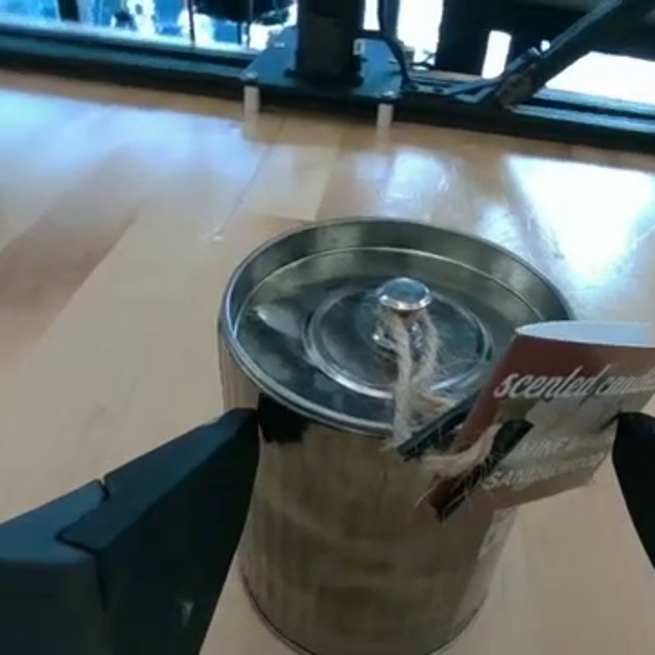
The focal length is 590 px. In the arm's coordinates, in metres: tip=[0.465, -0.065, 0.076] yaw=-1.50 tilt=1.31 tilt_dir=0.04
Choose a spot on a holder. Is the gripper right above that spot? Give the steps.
Holder: at (384, 453)
Where the gripper would land: (434, 435)
Error right in the image: about -0.010 m
Error up in the image: about -0.011 m
Image right, in the arm's axes = (cos(yaw), sin(yaw)) = (cos(-1.50), sin(-1.50)) = (0.071, -0.997)
Image up, in the arm's axes = (-sin(yaw), cos(yaw)) = (0.997, 0.071)
Move = error right * image right + error up * image up = -0.010 * (0.071, -0.997) + (-0.011) * (0.997, 0.071) = (-0.012, 0.009) m
Target = tip + move = (0.465, -0.065) + (-0.012, 0.009) = (0.453, -0.056) m
Length of the move = sqrt((-0.012)^2 + 0.009^2) = 0.015 m
Lined up (within 0.02 m)? 0.015 < 0.02, so yes
